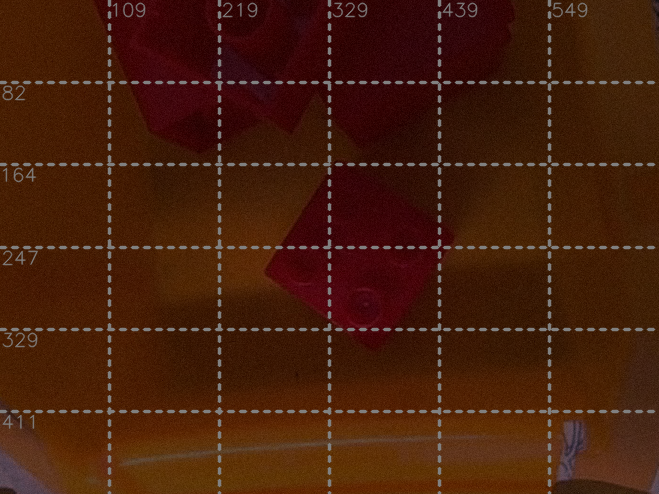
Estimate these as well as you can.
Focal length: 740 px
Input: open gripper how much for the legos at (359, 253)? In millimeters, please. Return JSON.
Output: {"estimate_mm": 31}
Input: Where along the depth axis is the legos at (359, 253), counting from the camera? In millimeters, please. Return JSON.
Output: {"estimate_mm": 164}
